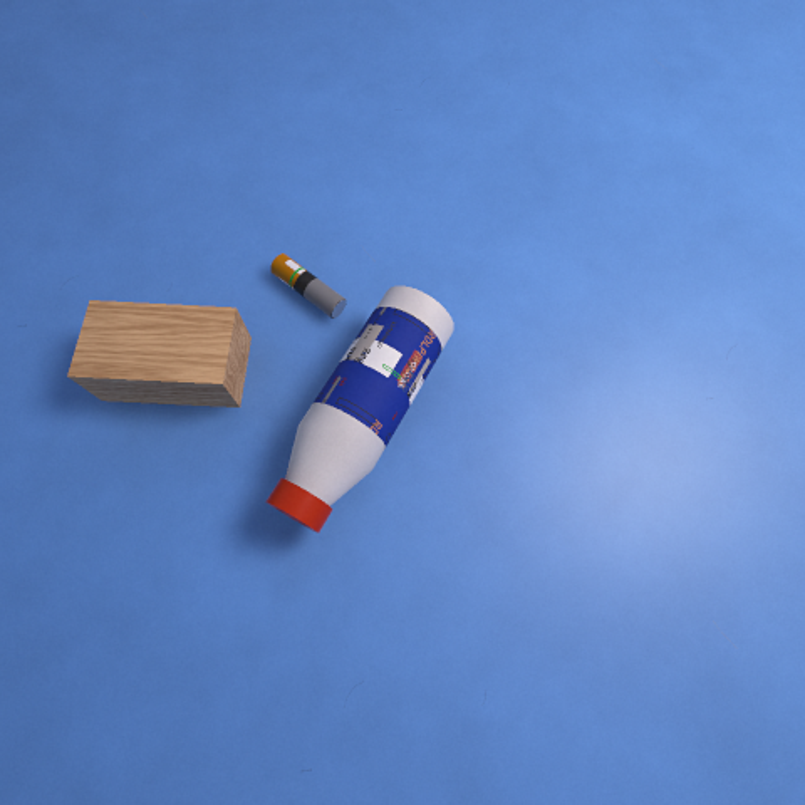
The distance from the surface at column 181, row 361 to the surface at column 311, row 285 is 0.09 m.
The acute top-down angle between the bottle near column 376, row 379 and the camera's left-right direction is 61°.
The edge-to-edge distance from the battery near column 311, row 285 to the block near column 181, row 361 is 0.04 m.
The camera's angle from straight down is 21°.
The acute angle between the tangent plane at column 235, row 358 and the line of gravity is 1°.
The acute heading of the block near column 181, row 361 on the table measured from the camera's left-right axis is 2°.
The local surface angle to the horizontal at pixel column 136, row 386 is 88°.
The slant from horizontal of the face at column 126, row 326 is 0°.
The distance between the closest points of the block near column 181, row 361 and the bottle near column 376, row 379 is 0.04 m.
